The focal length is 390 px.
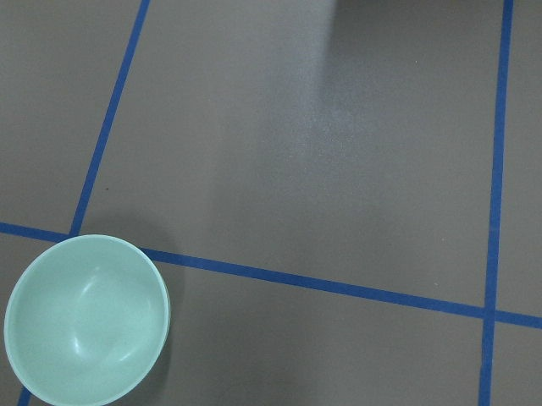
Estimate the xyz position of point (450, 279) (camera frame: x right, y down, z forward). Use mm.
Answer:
(166, 72, 361)

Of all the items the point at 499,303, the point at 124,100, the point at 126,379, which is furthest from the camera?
the point at 124,100

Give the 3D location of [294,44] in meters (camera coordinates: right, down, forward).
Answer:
(0.025, -0.171, 0.423)

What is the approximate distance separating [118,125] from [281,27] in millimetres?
206

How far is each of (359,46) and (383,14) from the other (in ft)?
0.16

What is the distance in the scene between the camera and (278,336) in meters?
0.36

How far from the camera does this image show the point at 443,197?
0.38m

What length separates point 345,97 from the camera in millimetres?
406

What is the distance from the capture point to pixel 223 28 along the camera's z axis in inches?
17.00

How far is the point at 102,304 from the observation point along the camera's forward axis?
36.4 cm

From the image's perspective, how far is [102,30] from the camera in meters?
0.44

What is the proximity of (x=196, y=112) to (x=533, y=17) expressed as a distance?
1.232 ft

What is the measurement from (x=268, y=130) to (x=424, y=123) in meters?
0.16

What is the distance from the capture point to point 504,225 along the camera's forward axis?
0.37 meters

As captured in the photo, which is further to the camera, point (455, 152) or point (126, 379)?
point (455, 152)

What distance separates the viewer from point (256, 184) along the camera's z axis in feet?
1.28

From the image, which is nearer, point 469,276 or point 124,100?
point 469,276

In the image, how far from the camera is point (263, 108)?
40.8 cm

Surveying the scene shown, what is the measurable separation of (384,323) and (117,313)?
246 millimetres

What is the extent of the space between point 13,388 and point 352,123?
1.344ft

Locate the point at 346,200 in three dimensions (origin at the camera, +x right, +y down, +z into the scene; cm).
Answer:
(7.4, -0.2, 38.2)

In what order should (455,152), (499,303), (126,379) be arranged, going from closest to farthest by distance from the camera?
(126,379) < (499,303) < (455,152)

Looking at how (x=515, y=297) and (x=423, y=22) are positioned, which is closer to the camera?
(x=515, y=297)
